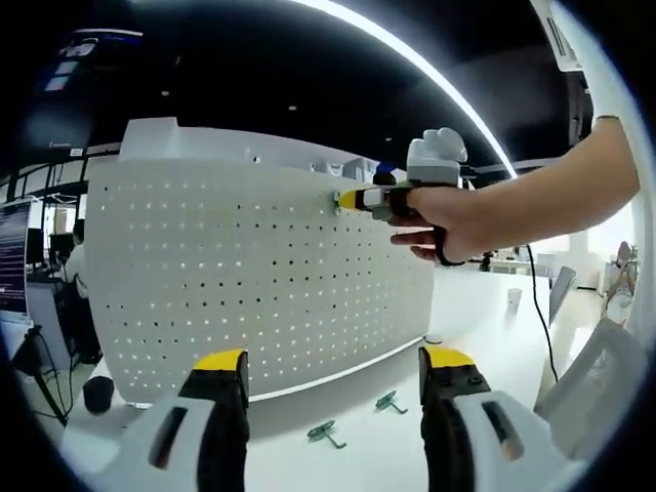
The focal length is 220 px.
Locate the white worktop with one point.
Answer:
[359, 451]

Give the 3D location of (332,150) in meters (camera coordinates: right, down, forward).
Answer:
(0.023, -1.595, 3.189)

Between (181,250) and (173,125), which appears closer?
(181,250)

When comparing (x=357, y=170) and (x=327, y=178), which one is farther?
(x=357, y=170)

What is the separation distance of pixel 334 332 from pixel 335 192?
24.1 centimetres

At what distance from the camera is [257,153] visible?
2571 millimetres

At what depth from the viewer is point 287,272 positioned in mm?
312

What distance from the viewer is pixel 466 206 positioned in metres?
0.169

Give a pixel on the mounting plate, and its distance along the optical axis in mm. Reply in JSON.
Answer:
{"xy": [256, 277], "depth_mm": 287}

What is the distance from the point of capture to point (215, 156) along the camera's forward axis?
2276mm

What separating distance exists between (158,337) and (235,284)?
14.3cm

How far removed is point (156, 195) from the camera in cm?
20.4

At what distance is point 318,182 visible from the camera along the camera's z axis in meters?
0.332

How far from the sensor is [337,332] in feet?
1.206

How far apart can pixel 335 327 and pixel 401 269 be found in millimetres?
193

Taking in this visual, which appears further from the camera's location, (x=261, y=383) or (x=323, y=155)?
(x=323, y=155)

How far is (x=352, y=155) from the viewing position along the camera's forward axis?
11.151ft

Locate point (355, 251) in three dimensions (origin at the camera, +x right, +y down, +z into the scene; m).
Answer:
(0.042, 0.002, 0.379)

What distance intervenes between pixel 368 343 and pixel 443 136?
1.276 ft
